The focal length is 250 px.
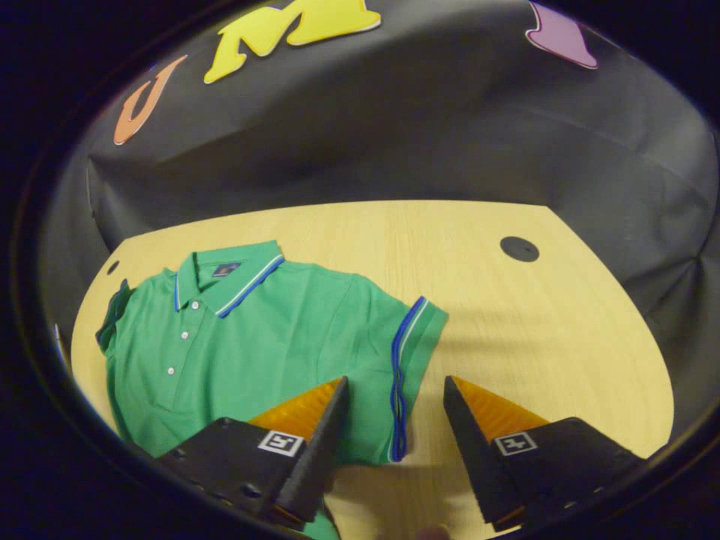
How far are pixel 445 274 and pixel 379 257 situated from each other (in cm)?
7.6

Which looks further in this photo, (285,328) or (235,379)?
(285,328)

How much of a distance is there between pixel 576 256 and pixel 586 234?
0.151 m

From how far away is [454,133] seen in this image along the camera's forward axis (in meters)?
0.293

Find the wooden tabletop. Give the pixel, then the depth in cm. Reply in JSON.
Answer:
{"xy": [553, 322], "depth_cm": 16.5}

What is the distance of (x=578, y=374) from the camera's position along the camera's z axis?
11.8cm

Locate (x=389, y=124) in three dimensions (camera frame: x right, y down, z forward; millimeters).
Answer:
(34, -252, 301)

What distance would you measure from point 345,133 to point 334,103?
63 millimetres

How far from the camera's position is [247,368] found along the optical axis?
162 mm

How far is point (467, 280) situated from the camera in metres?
0.224

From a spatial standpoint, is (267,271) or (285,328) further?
(267,271)

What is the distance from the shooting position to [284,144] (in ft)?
1.127

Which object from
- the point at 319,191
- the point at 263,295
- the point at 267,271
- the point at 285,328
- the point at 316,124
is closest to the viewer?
the point at 285,328

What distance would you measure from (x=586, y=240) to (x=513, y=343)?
1.170 ft

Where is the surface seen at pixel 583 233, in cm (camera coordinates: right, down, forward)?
(41.4, -8.4, 29.8)

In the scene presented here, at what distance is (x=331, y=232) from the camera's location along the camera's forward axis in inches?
12.41

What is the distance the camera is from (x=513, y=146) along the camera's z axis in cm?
27.9

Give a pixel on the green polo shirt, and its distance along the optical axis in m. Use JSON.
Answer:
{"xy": [268, 345], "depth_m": 0.180}

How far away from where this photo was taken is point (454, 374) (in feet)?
0.494
